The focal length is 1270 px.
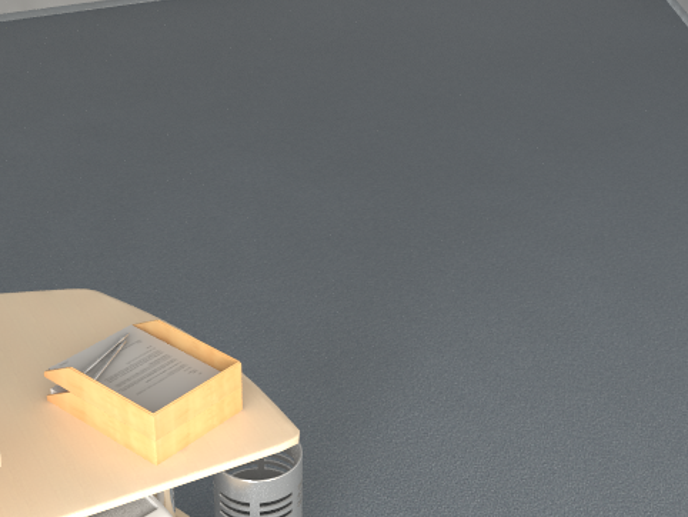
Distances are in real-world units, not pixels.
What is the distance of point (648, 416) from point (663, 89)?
267 centimetres

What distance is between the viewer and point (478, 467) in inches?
138

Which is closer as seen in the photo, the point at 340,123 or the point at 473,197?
the point at 473,197

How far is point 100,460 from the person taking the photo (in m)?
2.36

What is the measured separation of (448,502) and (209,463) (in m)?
1.18

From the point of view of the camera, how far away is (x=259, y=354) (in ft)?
13.0

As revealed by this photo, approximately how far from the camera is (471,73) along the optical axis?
6080 millimetres

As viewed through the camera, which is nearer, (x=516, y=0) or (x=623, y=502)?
(x=623, y=502)

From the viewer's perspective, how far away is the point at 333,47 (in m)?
6.32

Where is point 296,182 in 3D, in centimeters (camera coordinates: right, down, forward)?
(-19, -30, 501)

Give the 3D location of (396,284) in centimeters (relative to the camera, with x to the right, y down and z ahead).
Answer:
(18, 9, 435)

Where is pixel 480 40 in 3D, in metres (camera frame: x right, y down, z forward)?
(0.70, -1.12, 6.48)

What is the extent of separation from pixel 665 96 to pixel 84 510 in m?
4.32

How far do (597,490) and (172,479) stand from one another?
151 cm

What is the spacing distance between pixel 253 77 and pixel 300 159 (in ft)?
2.97

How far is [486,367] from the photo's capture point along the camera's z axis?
12.9 ft

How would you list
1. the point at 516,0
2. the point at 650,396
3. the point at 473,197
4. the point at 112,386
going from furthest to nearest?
the point at 516,0 > the point at 473,197 > the point at 650,396 > the point at 112,386

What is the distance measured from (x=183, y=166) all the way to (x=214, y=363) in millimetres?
2708

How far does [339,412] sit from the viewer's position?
3.71m

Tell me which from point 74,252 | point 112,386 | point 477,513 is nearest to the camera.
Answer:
point 112,386

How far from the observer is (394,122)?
5549mm

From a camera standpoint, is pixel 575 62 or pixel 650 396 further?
pixel 575 62

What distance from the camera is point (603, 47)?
21.1 feet
